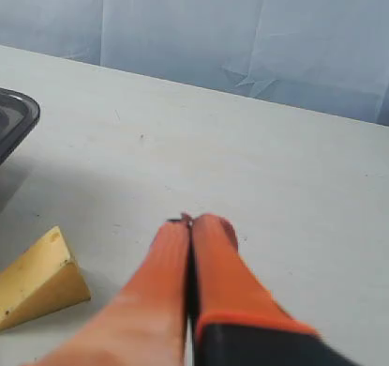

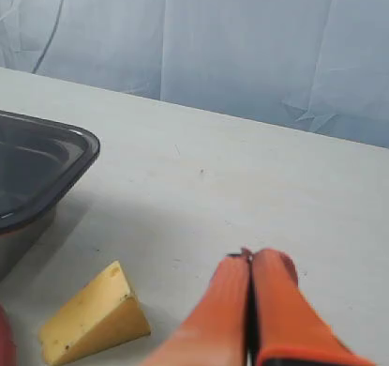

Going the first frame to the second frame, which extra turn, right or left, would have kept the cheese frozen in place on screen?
Right
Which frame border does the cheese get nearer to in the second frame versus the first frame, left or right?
Right
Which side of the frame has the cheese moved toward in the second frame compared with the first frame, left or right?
Right
